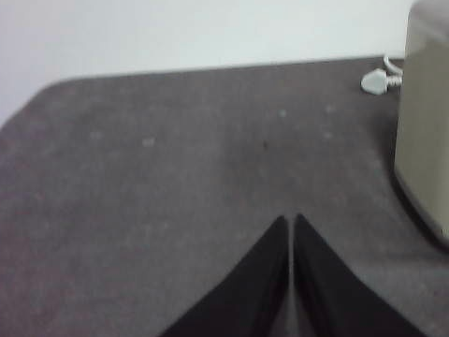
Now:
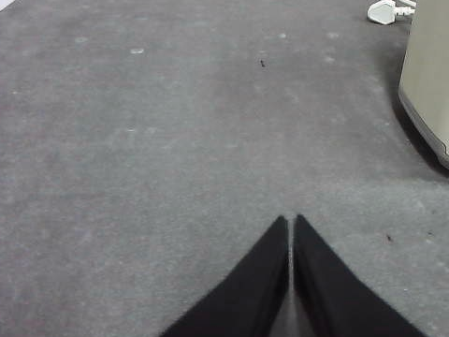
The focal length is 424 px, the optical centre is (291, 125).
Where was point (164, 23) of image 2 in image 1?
[172, 110]
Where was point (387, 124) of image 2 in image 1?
[387, 200]
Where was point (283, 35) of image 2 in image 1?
[284, 112]
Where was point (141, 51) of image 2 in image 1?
[152, 141]
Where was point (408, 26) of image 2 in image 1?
[400, 94]
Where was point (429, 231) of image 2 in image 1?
[432, 314]
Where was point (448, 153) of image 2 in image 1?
[444, 233]
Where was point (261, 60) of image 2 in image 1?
[264, 141]
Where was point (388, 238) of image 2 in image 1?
hidden
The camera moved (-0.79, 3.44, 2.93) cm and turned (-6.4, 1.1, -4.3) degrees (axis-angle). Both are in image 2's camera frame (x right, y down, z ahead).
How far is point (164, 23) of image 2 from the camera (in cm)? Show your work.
Match in image 1: (172, 110)
Lens distortion: small
With the camera's turn undone = (172, 110) rotated by (6.4, -1.1, 4.3) degrees = (165, 53)
Disparity in y = 53 - 23 = 30 px
Pixels from centre = 53 - 125 = -72 px
Depth = (focal length × move down - pixels from centre × move ahead) / disparity = (424 × 3.44 - (-72) × 2.93) / 30 = (1458.56 - (-210.96)) / 30 = 1669.52 / 30 = 55.7 cm
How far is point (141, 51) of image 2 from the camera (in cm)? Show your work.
Match in image 1: (152, 141)
Lens distortion: small
With the camera's turn undone = (152, 141) rotated by (6.4, -1.1, 4.3) degrees = (143, 83)
Disparity in y = 83 - 51 = 32 px
Pixels from centre = 83 - 125 = -42 px
Depth = (focal length × move down - pixels from centre × move ahead) / disparity = (424 × 3.44 - (-42) × 2.93) / 32 = (1458.56 - (-123.06)) / 32 = 1581.62 / 32 = 49.4 cm
